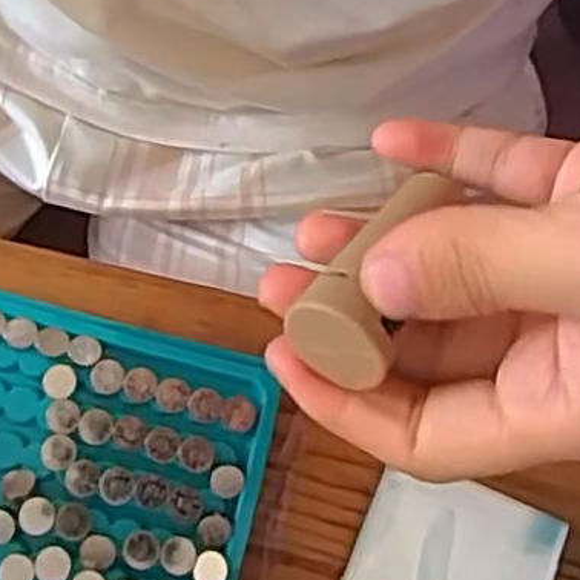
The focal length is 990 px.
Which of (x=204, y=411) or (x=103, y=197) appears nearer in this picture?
(x=204, y=411)

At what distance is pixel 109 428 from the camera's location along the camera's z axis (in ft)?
1.087

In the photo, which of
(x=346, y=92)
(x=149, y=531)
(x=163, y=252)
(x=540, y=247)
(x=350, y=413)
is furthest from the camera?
(x=163, y=252)

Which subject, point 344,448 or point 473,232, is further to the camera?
point 344,448

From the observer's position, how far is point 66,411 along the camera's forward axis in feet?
1.086

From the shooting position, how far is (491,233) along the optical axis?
173 millimetres

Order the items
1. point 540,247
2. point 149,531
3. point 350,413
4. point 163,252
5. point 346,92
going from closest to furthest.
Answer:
point 540,247
point 350,413
point 149,531
point 346,92
point 163,252

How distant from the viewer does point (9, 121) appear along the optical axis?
0.398m

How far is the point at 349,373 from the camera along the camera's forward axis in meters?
0.193

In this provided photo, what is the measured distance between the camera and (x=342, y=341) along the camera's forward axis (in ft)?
0.627

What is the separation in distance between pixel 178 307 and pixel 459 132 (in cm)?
16.9

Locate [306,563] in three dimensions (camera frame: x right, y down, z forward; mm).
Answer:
(5, 91, 346)

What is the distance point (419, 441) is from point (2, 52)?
269 mm

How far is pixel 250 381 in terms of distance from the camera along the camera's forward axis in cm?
34.2

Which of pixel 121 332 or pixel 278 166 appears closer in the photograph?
pixel 121 332

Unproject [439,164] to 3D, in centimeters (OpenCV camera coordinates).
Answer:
(3.3, -2.8, 22.0)

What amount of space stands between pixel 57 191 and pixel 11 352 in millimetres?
81

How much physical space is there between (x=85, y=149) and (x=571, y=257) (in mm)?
267

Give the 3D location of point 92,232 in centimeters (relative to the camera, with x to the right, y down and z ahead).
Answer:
(-9.4, -2.7, 46.3)

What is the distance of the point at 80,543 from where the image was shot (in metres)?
0.321

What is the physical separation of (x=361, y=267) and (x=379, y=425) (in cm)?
3.1

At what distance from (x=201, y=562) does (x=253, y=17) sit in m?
0.183

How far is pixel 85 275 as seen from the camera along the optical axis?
1.198 feet
